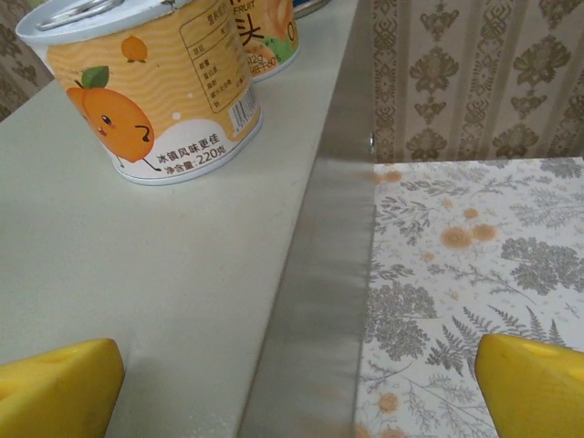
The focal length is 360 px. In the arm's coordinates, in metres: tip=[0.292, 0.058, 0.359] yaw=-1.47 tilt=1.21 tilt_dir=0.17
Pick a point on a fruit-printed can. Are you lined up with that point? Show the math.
Fruit-printed can: at (152, 70)
Spot straight below the gripper: (299, 354)
Gap right in the picture ~ -0.037 m
Gap up in the picture ~ 0.075 m
Picture right, in the arm's axes = (cos(yaw), sin(yaw)) = (cos(-1.47), sin(-1.47)) = (0.101, -0.995)
Picture up, in the arm's axes = (-sin(yaw), cos(yaw)) = (0.995, 0.101)
Move = gap right * picture right + gap up * picture up = -0.037 * (0.101, -0.995) + 0.075 * (0.995, 0.101) = (0.071, 0.044) m
Target = tip + move = (0.292, 0.058) + (0.071, 0.044) = (0.363, 0.102) m
Distance to move = sqrt(0.071**2 + 0.044**2) = 0.084 m
Lined up (within 0.02 m)? 0.084 >= 0.02, so no
